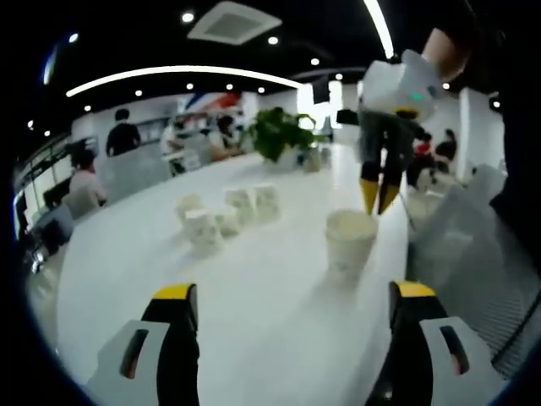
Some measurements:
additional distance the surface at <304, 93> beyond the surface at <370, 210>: 4645 mm
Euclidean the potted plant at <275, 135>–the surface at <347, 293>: 672 mm
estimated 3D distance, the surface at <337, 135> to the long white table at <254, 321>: 5382 mm
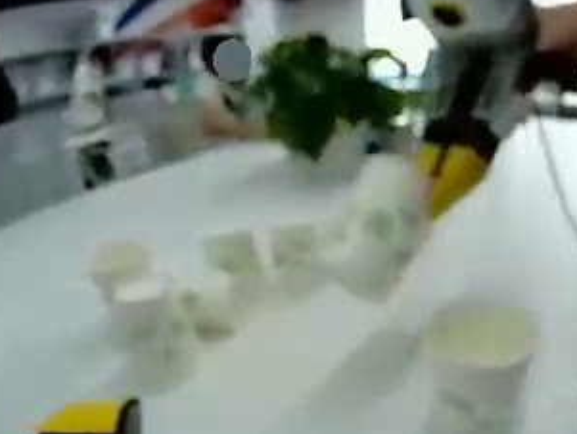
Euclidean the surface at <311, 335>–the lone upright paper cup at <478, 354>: 199 mm
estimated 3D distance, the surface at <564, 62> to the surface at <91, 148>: 2869 mm
